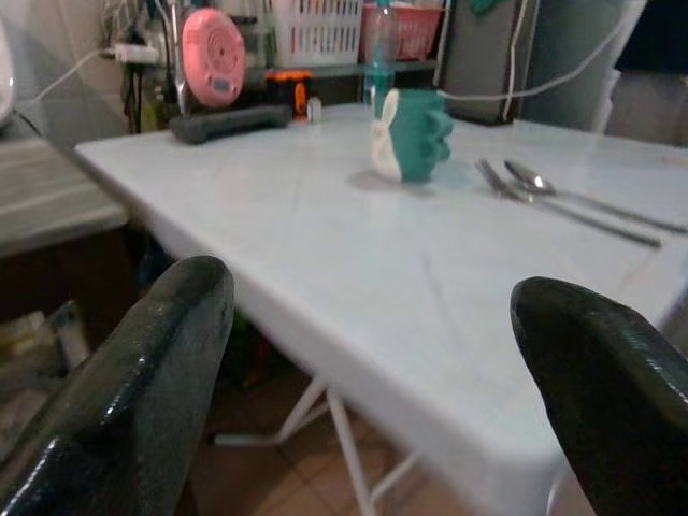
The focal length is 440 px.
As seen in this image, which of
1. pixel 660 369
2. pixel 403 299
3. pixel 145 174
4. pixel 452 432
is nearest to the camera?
pixel 660 369

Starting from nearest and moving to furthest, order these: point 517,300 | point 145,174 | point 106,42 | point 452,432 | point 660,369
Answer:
1. point 660,369
2. point 517,300
3. point 452,432
4. point 145,174
5. point 106,42

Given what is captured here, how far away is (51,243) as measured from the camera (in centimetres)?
40.1

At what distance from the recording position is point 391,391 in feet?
0.75

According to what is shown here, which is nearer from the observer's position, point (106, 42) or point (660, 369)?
point (660, 369)

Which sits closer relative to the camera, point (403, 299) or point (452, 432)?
point (452, 432)

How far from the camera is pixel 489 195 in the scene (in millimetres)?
473

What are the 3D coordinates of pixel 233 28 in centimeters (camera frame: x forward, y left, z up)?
(74.7, 20.4, 39.7)

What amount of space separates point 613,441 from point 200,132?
2.252 ft

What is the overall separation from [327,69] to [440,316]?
2.658ft

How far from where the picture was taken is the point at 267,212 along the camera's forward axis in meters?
0.42

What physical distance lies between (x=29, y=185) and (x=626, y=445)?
59.8 centimetres

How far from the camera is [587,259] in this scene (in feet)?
1.15

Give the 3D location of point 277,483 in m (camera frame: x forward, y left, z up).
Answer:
(0.906, 0.154, -0.477)

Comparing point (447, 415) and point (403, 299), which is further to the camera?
point (403, 299)

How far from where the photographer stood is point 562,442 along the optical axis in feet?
0.27

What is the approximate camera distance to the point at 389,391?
0.23 metres

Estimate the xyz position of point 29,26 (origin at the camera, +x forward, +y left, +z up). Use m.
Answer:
(0.870, 0.653, 0.467)

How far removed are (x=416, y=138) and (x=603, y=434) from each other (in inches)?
16.59

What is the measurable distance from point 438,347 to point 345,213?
0.20 metres

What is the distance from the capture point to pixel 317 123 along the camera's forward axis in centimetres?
80.8

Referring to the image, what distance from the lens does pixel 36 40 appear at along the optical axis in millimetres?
884

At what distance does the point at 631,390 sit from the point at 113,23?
1015 mm
